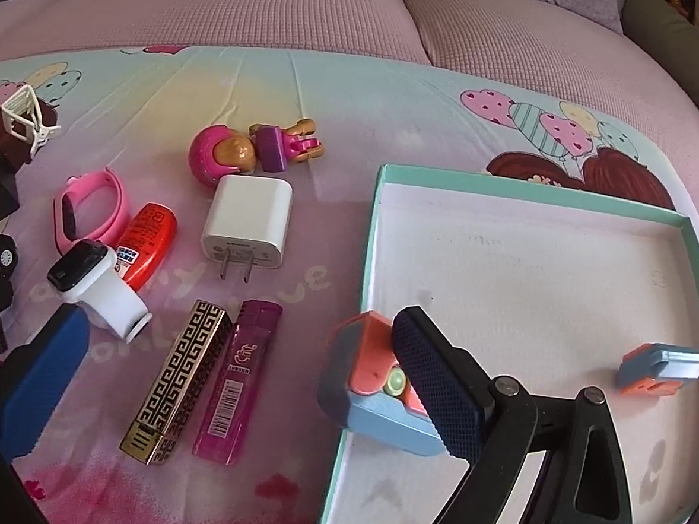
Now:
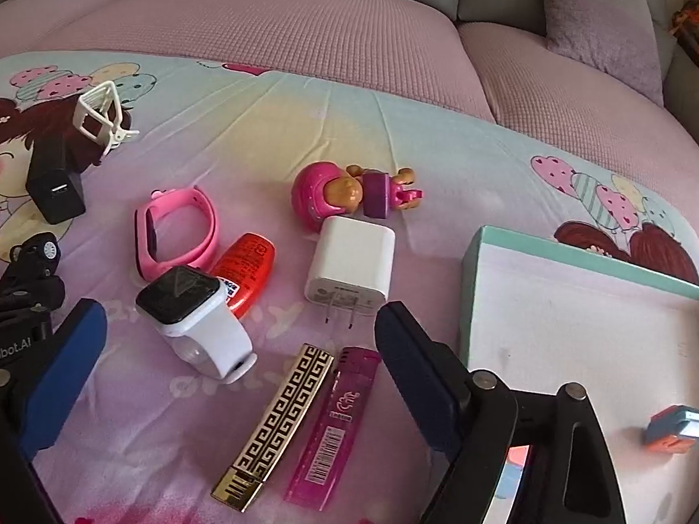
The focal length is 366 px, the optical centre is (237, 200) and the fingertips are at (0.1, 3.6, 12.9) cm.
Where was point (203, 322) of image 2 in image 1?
[94, 287]
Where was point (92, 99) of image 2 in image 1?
[15, 104]
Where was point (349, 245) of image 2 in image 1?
[238, 201]
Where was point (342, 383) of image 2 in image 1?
[240, 336]
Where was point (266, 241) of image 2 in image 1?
[164, 208]
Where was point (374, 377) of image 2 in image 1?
[275, 329]
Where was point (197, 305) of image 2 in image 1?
[86, 272]
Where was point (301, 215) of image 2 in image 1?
[199, 180]
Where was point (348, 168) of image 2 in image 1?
[250, 128]
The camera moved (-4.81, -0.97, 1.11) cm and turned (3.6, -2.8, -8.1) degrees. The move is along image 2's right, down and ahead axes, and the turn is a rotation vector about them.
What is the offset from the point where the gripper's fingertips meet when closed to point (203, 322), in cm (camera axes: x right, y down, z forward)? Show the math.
Same point in image 1: (94, 287)
Lens distortion: too large to triangulate
Depth: about 13.9 cm
Right of the camera: about -1.3 cm
Down from the camera: about 4.8 cm
From the fingertips = (right, down, depth) - fingertips = (-1.3, 4.8, 13.9) - (0.1, 3.6, 12.9) = (-1.4, 1.2, 1.0) cm
Is that point where the fingertips would close? maybe
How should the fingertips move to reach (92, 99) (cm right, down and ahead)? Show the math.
Same point in image 1: (15, 104)
Lens distortion: too large to triangulate
Depth: about 25.3 cm
Right of the camera: about -11.0 cm
Down from the camera: about -7.6 cm
From the fingertips = (right, down, depth) - fingertips = (-11.0, -7.6, 25.3) - (0.1, 3.6, 12.9) = (-11.1, -11.2, 12.4) cm
Is that point where the fingertips would close? no
